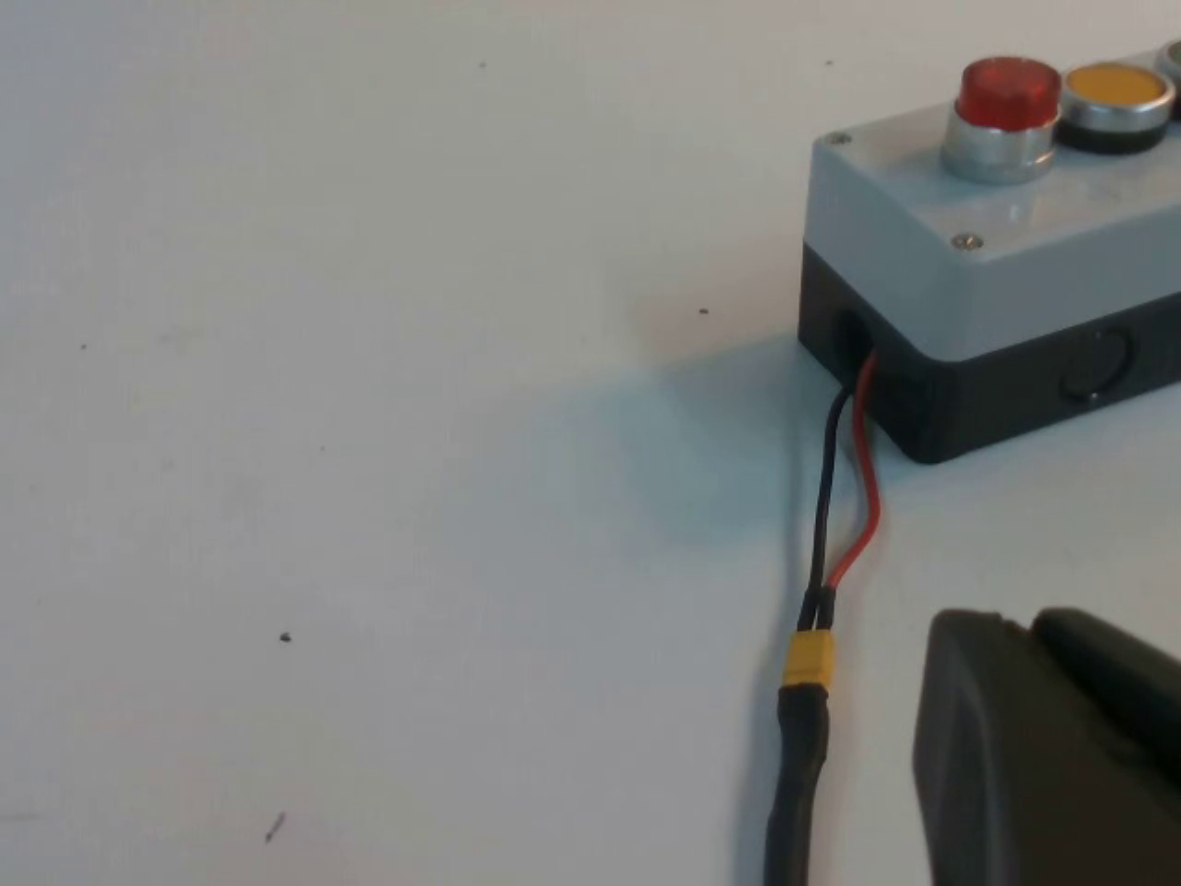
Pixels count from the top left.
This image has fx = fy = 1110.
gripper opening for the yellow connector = 10 mm.
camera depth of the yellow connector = 257 mm.
